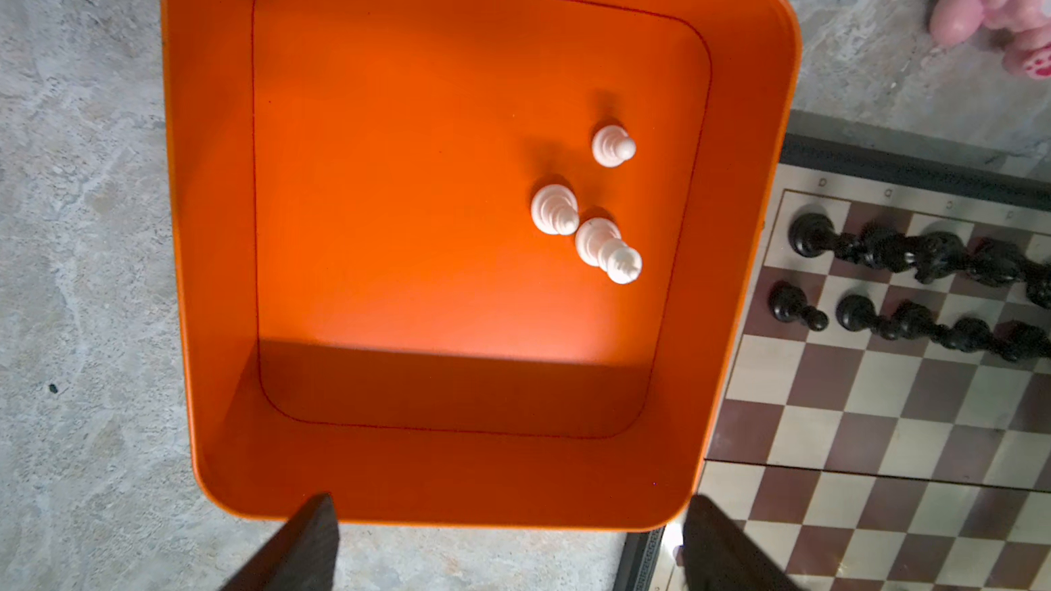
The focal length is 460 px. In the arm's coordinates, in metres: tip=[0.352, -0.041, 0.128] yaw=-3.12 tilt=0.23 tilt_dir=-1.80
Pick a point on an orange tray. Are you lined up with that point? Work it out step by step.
Orange tray: pixel (421, 368)
Where the gripper would land: (489, 309)
Offset right in the image ≈ -0.032 m
Offset up in the image ≈ -0.025 m
Image right, in the arm's axes = (cos(yaw), sin(yaw)) = (cos(-3.12), sin(-3.12)) = (-1.000, -0.022)
Image up, in the arm's axes = (-sin(yaw), cos(yaw)) = (0.022, -1.000)
Move = offset right · image right + offset up · image up = -0.032 · (-1.000, -0.022) + (-0.025) · (0.022, -1.000) = (0.031, 0.026) m
Target = tip + move = (0.352, -0.041) + (0.031, 0.026) = (0.383, -0.015) m
Length of the move = √(0.031² + 0.026²) = 0.040 m
Lined up (within 0.02 m)? 0.040 ≥ 0.02, so no
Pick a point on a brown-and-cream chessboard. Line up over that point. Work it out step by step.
Brown-and-cream chessboard: pixel (921, 470)
Where the gripper would land: (489, 309)
Offset right in the image ≈ 0.221 m
Offset up in the image ≈ -0.085 m
Image right, in the arm's axes = (cos(yaw), sin(yaw)) = (cos(-3.12), sin(-3.12)) = (-1.000, -0.022)
Image up, in the arm's axes = (-sin(yaw), cos(yaw)) = (0.022, -1.000)
Move = offset right · image right + offset up · image up = 0.221 · (-1.000, -0.022) + (-0.085) · (0.022, -1.000) = (-0.223, 0.080) m
Target = tip + move = (0.352, -0.041) + (-0.223, 0.080) = (0.129, 0.039) m
Length of the move = √((-0.223)² + 0.080²) = 0.237 m
Already lined up (within 0.02 m)? 0.237 ≥ 0.02, so no
